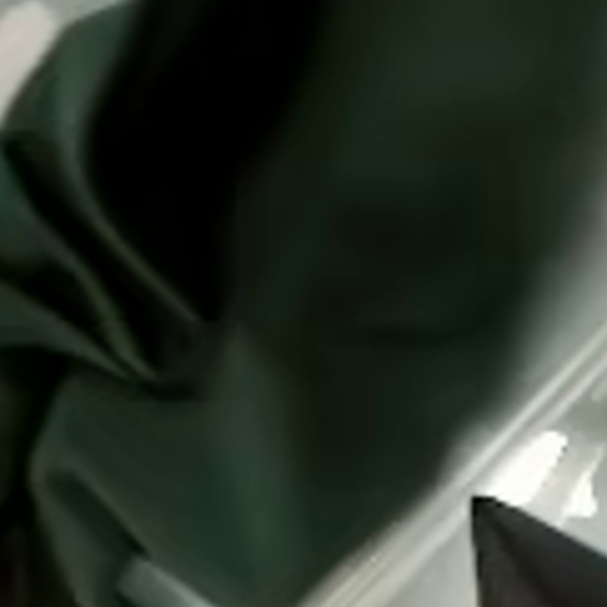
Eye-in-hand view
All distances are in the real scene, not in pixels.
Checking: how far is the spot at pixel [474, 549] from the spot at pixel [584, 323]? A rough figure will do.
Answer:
2 inches
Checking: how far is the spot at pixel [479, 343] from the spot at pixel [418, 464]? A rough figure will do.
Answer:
1 inch
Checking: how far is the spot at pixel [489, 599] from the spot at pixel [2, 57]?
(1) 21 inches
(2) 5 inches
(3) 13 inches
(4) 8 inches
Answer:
2
